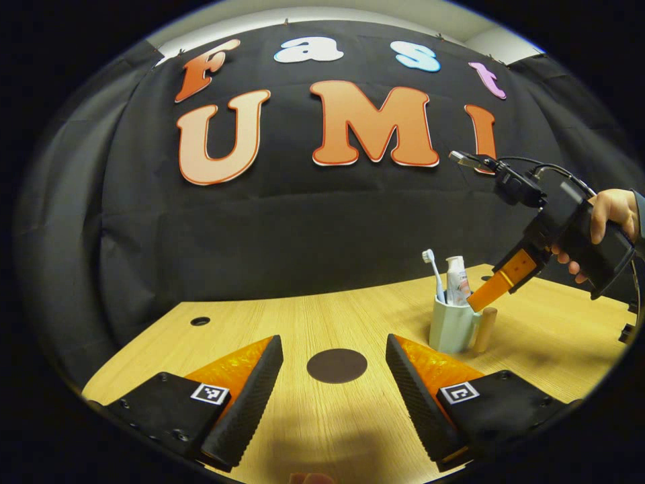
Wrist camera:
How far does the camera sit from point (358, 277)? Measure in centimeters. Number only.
63.0

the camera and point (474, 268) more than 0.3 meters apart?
yes

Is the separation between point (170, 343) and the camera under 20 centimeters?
no

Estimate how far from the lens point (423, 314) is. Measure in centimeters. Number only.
42.9

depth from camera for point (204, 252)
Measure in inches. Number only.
22.7

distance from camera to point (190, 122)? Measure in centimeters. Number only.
47.7

